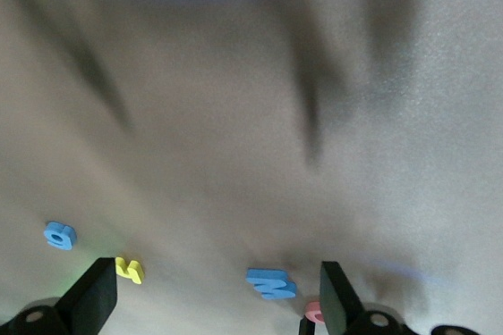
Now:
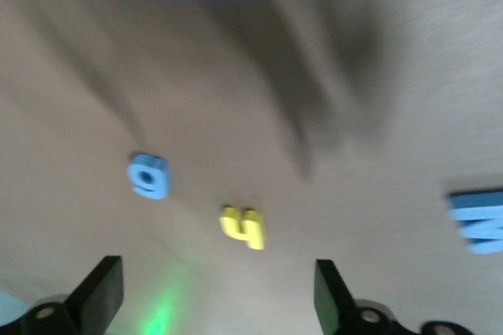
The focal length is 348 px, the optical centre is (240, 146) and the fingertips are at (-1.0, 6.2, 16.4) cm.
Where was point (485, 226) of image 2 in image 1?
[263, 287]
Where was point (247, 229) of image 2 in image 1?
[130, 272]
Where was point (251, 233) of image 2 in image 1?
[134, 274]
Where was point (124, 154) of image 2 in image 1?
[42, 221]
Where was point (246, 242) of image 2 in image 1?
[132, 277]
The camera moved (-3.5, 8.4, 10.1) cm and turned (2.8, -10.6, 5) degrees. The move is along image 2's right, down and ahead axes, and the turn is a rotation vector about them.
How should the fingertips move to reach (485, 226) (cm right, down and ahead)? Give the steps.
Same point in image 1: (263, 287)
Lens distortion: small
With the camera's turn undone = (263, 287) rotated by (-2.8, 10.6, -5) degrees = (344, 307)
Shift in x = 344 − 485 = -141 px
Pixels from centre = 344 − 240 = 104 px
Depth = (focal length × move right − pixels from centre × move ahead) / shift = (348 × (-3.5) − 104 × 10.1) / (-141) = (-1218 − 1050.4) / (-141) = -2268.4 / (-141) = 16.1 cm
Right of the camera ≈ 11.5 cm
Down from the camera ≈ 3.7 cm
From the fingertips = (right, down, depth) − fingertips = (11.5, 3.7, 16.1) − (-1.0, 6.2, 16.4) = (12.5, -2.5, -0.3) cm
Between the fingers? no
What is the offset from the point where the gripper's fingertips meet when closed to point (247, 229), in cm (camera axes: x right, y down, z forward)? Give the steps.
Same point in image 1: (130, 272)
Lens distortion: small
With the camera's turn undone = (130, 272) rotated by (-2.8, 10.6, -5) degrees = (208, 293)
Shift in y = 293 − 229 = 64 px
Pixels from centre = 293 − 146 = 147 px
Depth = (focal length × move down − pixels from centre × move ahead) / shift = (348 × 8.4 − 147 × 10.1) / 64 = (2923.2 − 1484.7) / 64 = 1438.5 / 64 = 22.5 cm
Right of the camera = (x − centre x) × depth / focal length = (247 − 240) × 22.5 / 348 = 0.5 cm
Down from the camera = (y − centre y) × depth / focal length = (229 − 146) × 22.5 / 348 = 5.4 cm
From the fingertips = (right, down, depth) − fingertips = (0.5, 5.4, 22.5) − (-1.0, 6.2, 16.4) = (1.5, -0.8, 6.1) cm
Between the fingers? no
